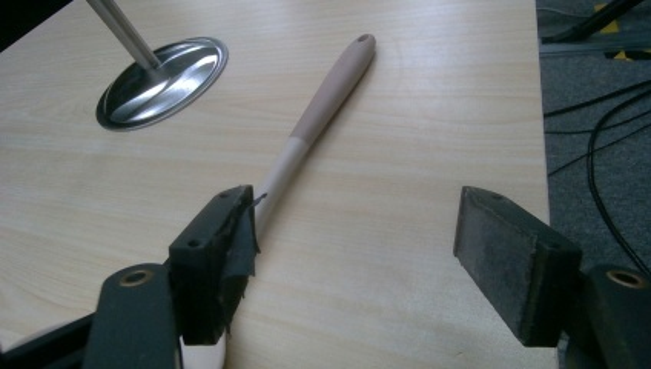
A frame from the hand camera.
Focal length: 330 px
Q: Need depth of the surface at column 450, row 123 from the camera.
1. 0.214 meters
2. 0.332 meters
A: 1.
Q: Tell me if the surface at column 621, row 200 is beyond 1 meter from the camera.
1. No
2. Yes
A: 1.
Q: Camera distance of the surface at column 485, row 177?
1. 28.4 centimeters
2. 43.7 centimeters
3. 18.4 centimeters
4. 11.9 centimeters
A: 3.
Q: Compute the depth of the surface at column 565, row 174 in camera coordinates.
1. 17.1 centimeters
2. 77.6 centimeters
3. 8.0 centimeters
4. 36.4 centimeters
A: 2.
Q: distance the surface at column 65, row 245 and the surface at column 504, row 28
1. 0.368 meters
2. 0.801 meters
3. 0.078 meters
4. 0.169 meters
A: 1.
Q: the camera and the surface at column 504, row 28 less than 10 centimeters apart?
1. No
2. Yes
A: 1.
